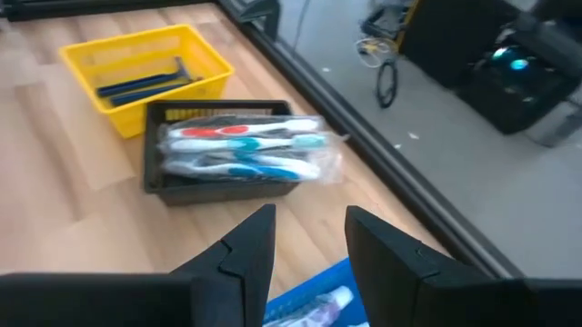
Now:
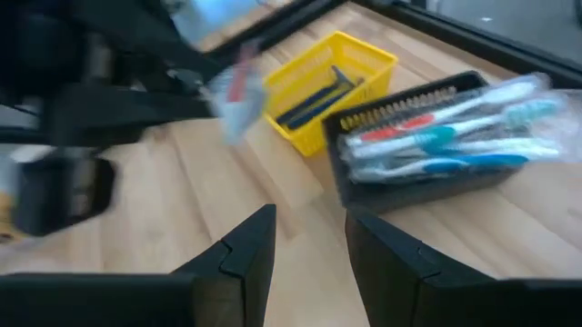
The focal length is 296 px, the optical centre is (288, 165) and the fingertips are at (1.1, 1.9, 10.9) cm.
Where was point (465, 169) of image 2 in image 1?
[258, 177]
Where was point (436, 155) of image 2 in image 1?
[240, 161]
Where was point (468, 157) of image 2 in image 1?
[262, 167]
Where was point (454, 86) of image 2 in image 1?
[271, 109]
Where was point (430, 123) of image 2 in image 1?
[243, 133]
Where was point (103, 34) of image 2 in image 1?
out of view
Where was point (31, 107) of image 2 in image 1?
out of view
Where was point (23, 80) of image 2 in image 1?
out of view
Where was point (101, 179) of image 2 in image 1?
out of view
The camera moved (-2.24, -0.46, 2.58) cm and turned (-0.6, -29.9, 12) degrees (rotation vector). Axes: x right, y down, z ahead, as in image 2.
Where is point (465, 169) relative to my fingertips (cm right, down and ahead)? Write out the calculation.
In image 1: (258, 177)
Lens distortion: small
Without the rotation = (258, 177) rotated by (0.6, 29.9, -12) degrees = (422, 164)
Shift in x = 422 - 465 = -43 px
Pixels from centre = 422 - 288 = 134 px
Depth = (focal length * move right - pixels from centre * move ahead) / shift = (296 * (-2.24) - 134 * 2.58) / (-43) = (-663.04 - 345.72) / (-43) = -1008.76 / (-43) = 23.5 cm
Right of the camera = (x - centre x) * depth / focal length = (465 - 288) * 23.5 / 296 = 14.1 cm
Down from the camera = (y - centre y) * depth / focal length = (169 - 165) * 23.5 / 296 = 0.3 cm
From the fingertips = (right, down, depth) - fingertips = (14.1, 0.3, 23.5) - (1.1, 1.9, 10.9) = (13.0, -1.6, 12.6) cm
Between the fingers? no
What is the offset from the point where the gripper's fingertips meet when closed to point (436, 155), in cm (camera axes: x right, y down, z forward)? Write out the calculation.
In image 1: (240, 161)
Lens distortion: small
Without the rotation = (240, 161) rotated by (0.6, 29.9, -12) degrees = (398, 151)
Shift in x = 398 - 436 = -38 px
Pixels from centre = 398 - 288 = 110 px
Depth = (focal length * move right - pixels from centre * move ahead) / shift = (296 * (-2.24) - 110 * 2.58) / (-38) = (-663.04 - 283.8) / (-38) = -946.84 / (-38) = 24.9 cm
Right of the camera = (x - centre x) * depth / focal length = (436 - 288) * 24.9 / 296 = 12.4 cm
Down from the camera = (y - centre y) * depth / focal length = (155 - 165) * 24.9 / 296 = -0.8 cm
From the fingertips = (right, down, depth) - fingertips = (12.4, -0.8, 24.9) - (1.1, 1.9, 10.9) = (11.3, -2.7, 14.0) cm
Between the fingers? no
